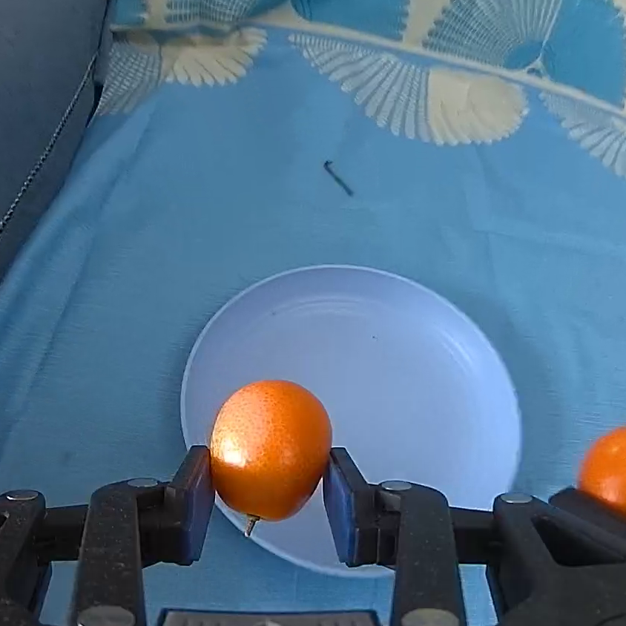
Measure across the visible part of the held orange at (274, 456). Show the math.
Physical size ≈ 3.3 cm
Endpoints: (229, 396), (308, 500)
Size in the image = √((308 − 229)² + (500 − 396)²) = 131 px
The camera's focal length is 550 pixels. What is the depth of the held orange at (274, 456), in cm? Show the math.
Depth = focal length × physical size ÷ size in the image = 550 × 3.3 ÷ 131 = 13.9 cm
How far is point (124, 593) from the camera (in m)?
0.067
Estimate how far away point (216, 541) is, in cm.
27.2
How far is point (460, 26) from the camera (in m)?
0.515
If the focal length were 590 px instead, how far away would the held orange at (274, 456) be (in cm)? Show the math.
Depth = focal length × physical size ÷ size in the image = 590 × 3.3 ÷ 131 = 14.9 cm
